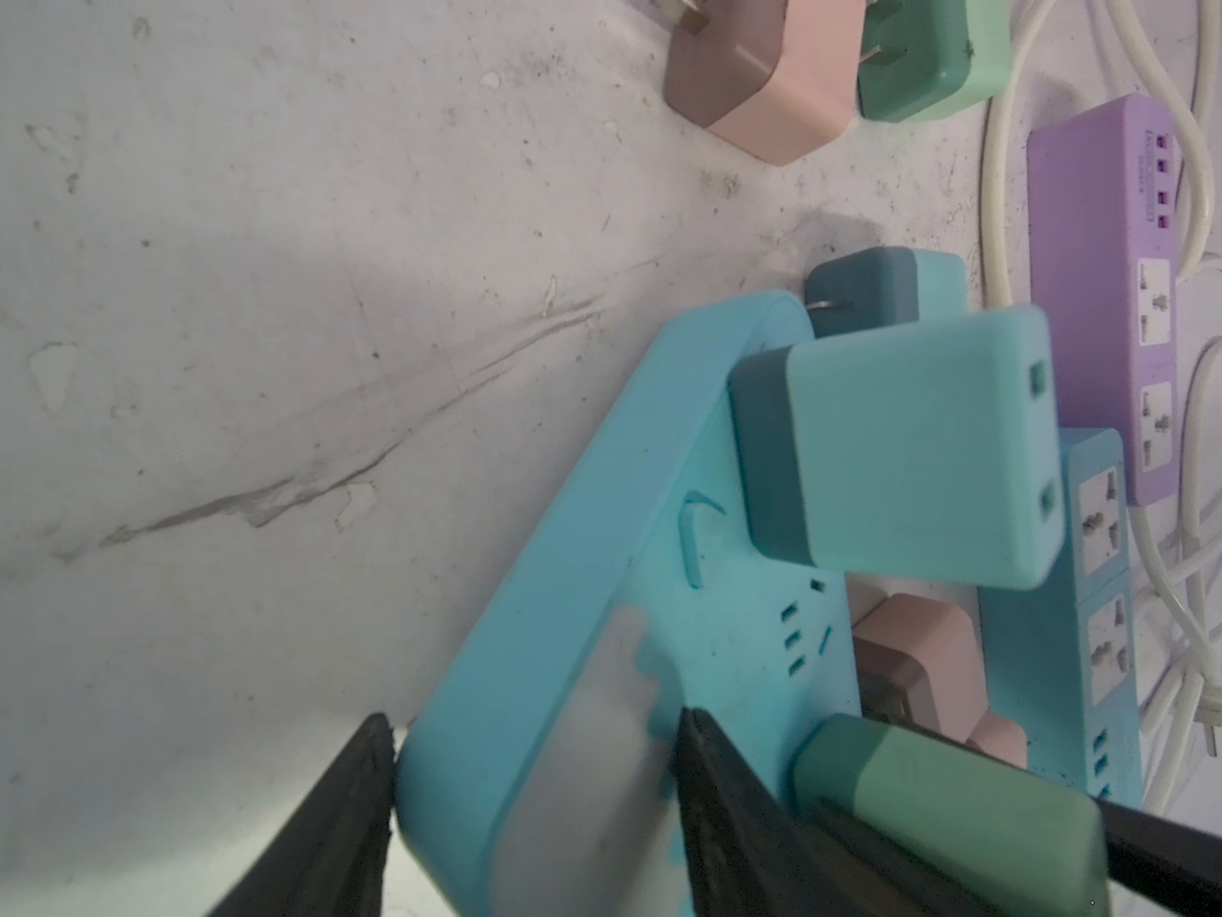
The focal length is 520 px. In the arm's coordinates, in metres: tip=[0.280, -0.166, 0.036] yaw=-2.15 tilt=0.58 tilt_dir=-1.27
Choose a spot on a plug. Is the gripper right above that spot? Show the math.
Plug: pixel (762, 71)
Spot straight below the gripper: (538, 749)
Gap right in the image ≈ 0.065 m
Gap up in the image ≈ 0.136 m
Image right, in the arm's axes = (cos(yaw), sin(yaw)) = (cos(-2.15), sin(-2.15)) = (-0.547, -0.837)
Image up, in the arm's axes = (-sin(yaw), cos(yaw)) = (0.837, -0.547)
Move = gap right × image right + gap up × image up = 0.065 × (-0.547, -0.837) + 0.136 × (0.837, -0.547) = (0.078, -0.129) m
New position = tip + move = (0.280, -0.166) + (0.078, -0.129) = (0.358, -0.295) m
Distance to move = √(0.078² + (-0.129)²) = 0.151 m
Lined up (within 0.02 m)? 0.151 ≥ 0.02, so no
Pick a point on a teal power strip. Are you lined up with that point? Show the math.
Teal power strip: pixel (1058, 632)
Spot straight below the gripper: (538, 749)
Gap right in the image ≈ 0.226 m
Gap up in the image ≈ -0.020 m (measured parallel to the ground, though from here the point appears above the landing spot)
Image right, in the arm's axes = (cos(yaw), sin(yaw)) = (cos(-2.15), sin(-2.15)) = (-0.547, -0.837)
Image up, in the arm's axes = (-sin(yaw), cos(yaw)) = (0.837, -0.547)
Move = gap right × image right + gap up × image up = 0.226 × (-0.547, -0.837) + (-0.020) × (0.837, -0.547) = (-0.140, -0.178) m
New position = tip + move = (0.280, -0.166) + (-0.140, -0.178) = (0.140, -0.344) m
Distance to move = √((-0.140)² + (-0.178)²) = 0.226 m
Lined up (within 0.02 m)? 0.226 ≥ 0.02, so no
